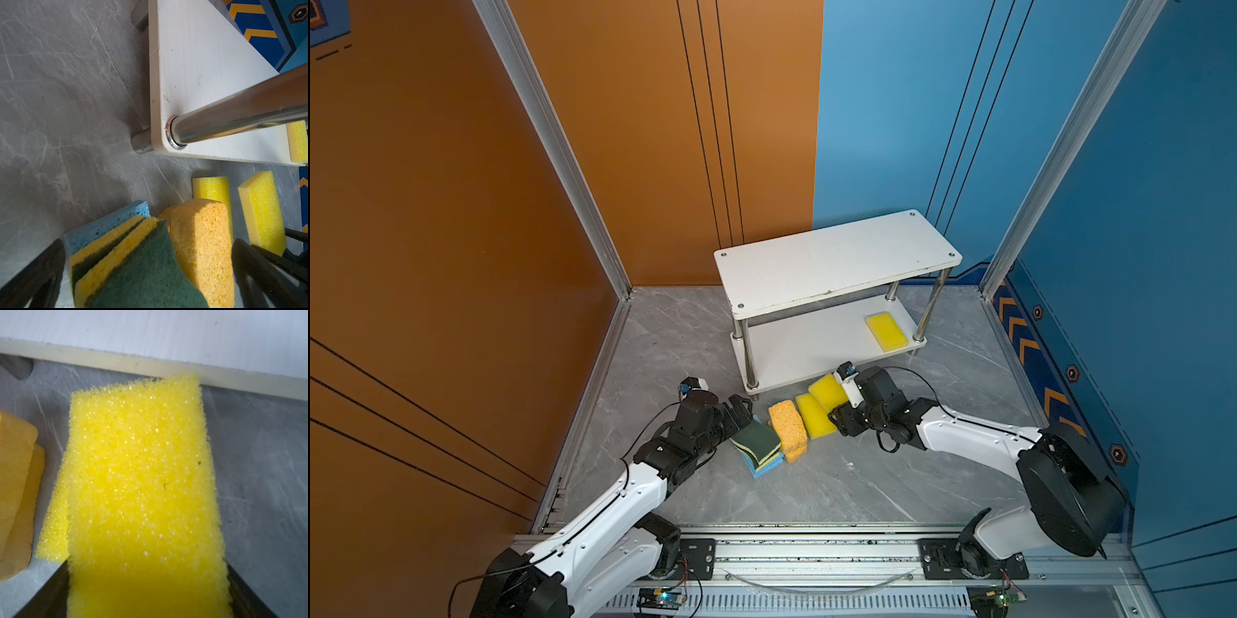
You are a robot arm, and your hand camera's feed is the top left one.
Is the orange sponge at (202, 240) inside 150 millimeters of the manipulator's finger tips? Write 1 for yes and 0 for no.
1
